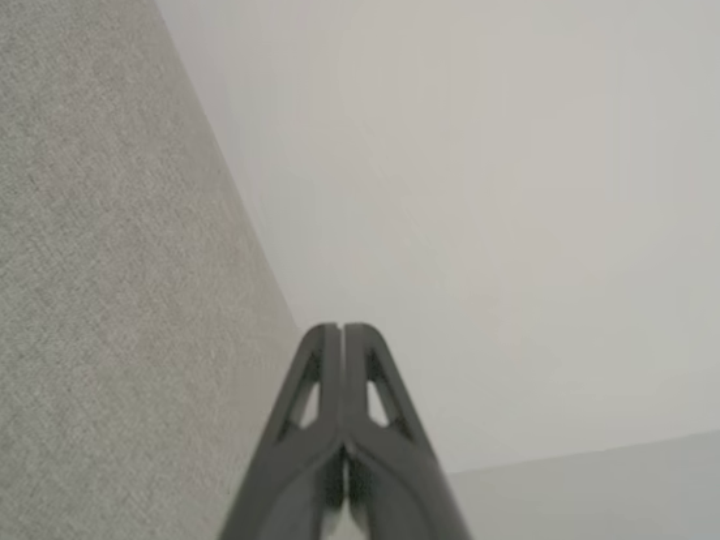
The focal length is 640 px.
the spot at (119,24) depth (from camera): 0.311m.
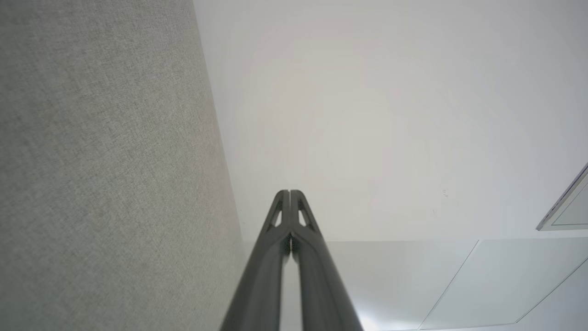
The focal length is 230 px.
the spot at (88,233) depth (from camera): 0.139m.
